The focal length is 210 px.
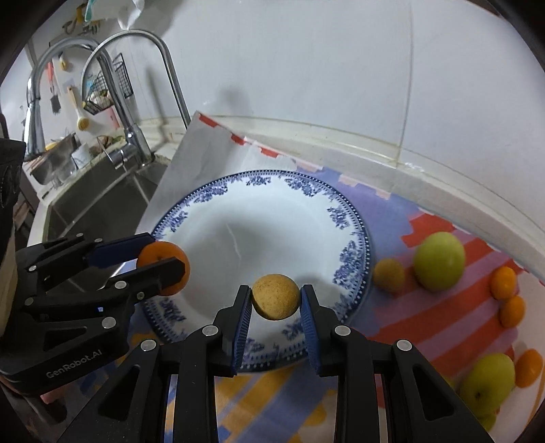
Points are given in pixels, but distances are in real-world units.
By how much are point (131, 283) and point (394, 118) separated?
0.251m

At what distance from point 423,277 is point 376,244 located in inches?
2.16

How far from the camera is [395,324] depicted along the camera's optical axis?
130 mm

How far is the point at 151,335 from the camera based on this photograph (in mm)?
143

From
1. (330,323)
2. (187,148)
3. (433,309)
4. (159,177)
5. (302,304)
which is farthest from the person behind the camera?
(159,177)

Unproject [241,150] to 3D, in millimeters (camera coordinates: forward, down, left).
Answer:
(261, -112, 46)

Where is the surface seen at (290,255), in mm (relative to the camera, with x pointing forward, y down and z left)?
(180, 18, -13)

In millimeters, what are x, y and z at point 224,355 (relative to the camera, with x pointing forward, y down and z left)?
(66, 44, 19)

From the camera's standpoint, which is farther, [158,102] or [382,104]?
[158,102]

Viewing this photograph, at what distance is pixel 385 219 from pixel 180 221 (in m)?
0.219

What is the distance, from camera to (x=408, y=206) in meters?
0.191

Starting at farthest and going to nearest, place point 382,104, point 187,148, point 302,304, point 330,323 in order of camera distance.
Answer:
point 187,148
point 382,104
point 302,304
point 330,323

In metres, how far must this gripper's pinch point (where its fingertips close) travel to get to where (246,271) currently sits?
0.053

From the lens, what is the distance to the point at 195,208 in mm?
228

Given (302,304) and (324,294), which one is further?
(324,294)

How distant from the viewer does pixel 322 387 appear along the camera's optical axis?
0.110m

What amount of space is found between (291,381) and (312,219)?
0.143m

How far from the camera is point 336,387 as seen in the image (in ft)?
0.357

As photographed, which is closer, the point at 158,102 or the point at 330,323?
the point at 330,323

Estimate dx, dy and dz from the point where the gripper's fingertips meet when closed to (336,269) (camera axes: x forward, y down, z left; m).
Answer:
(0.030, -0.009, -0.047)

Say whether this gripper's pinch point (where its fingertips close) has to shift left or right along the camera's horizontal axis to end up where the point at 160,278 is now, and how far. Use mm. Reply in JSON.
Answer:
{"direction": "left", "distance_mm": 72}

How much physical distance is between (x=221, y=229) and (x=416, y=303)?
19.5 cm

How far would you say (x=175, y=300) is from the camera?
0.516 ft

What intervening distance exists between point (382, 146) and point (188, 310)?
0.244 m

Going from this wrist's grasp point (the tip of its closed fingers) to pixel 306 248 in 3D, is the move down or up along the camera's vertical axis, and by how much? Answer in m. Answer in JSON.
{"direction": "up", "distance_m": 0.024}

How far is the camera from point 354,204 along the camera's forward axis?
206mm
